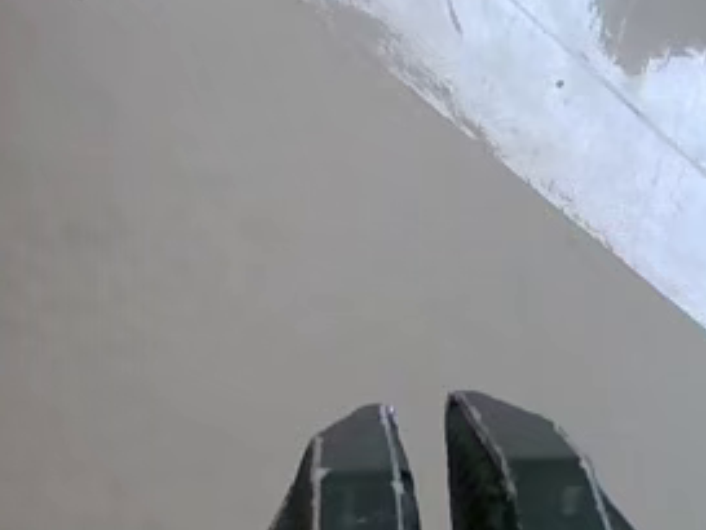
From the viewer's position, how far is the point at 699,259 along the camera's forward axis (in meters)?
0.223

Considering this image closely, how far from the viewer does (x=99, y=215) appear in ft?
0.527

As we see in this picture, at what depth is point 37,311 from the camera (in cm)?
15.1

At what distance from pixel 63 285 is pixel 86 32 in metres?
0.044

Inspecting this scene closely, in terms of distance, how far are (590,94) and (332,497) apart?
0.539 ft

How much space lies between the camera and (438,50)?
0.204 m

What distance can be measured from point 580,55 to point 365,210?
0.224 feet

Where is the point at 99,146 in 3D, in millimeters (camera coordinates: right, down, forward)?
(-41, -19, 164)

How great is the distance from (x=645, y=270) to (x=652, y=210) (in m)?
0.014

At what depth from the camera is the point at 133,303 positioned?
15.9cm

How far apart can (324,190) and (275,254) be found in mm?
17

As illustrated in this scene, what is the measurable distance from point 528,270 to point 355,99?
0.047 metres

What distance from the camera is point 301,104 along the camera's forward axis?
0.186 meters

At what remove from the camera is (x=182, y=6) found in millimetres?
179

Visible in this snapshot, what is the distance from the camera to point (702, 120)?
0.767 ft

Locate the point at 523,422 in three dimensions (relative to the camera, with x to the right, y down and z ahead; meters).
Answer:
(0.014, 0.013, 0.084)

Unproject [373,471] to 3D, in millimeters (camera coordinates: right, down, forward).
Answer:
(2, 16, 78)

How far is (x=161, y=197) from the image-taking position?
167 mm
